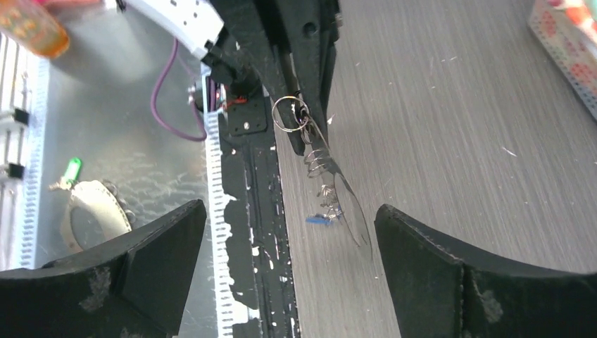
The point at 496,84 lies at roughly 51 centimeters from the camera.
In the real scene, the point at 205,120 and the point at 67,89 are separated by 32 centimeters, point to point.
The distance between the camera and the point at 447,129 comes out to 51 centimeters.
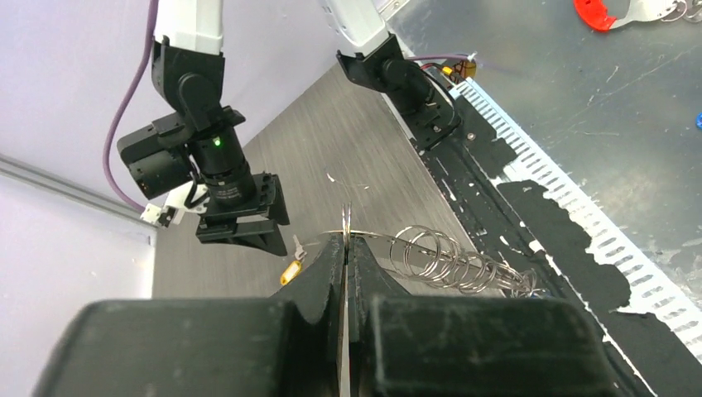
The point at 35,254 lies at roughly 73 centimeters from the camera.
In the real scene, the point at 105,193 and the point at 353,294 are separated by 103 centimeters, point to point.
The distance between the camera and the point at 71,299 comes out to 73 centimeters.
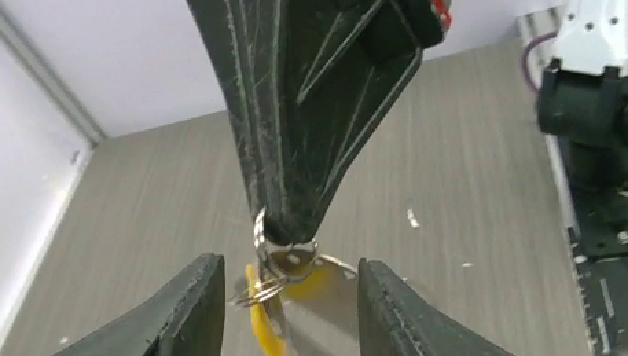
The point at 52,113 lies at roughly 99 centimeters from the camera.
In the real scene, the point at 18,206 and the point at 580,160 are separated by 77 centimeters, point to point.
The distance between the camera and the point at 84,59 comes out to 94 centimeters.
